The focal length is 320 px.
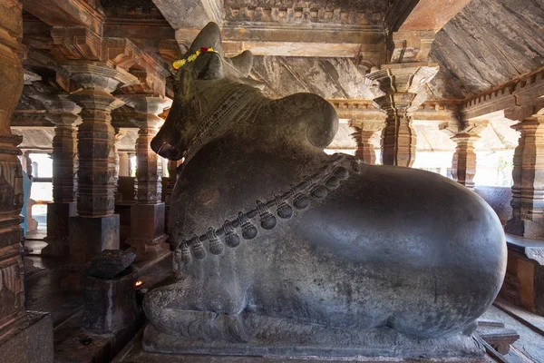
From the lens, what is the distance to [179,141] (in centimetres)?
197

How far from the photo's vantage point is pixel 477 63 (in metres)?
6.25

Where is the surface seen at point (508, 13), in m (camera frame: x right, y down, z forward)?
(3.51, -2.50, 4.75)

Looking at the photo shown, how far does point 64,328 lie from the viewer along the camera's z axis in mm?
2598

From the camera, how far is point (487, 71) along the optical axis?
623 centimetres

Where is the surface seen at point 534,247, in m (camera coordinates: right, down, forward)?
(3.98, 1.00, 4.85)

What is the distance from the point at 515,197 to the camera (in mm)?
5922

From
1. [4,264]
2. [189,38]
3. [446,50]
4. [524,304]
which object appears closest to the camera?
[4,264]

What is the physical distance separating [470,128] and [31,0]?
8.59 meters

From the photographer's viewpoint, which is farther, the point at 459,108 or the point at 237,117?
the point at 459,108

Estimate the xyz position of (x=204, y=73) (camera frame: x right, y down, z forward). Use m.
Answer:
(-0.39, -0.62, 1.84)

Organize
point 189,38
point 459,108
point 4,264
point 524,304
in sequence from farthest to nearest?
1. point 459,108
2. point 524,304
3. point 189,38
4. point 4,264

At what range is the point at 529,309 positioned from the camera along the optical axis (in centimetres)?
487

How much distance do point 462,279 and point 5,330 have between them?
205 cm

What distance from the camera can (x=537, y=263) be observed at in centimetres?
475

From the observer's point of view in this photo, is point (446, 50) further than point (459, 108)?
No

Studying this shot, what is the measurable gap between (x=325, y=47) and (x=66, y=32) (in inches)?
131

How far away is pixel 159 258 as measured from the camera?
570cm

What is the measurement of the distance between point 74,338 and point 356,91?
7.40 m

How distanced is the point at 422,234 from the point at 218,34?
1643 millimetres

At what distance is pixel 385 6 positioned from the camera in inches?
174

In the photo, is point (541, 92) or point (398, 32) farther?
point (541, 92)

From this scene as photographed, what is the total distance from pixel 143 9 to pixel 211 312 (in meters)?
4.21
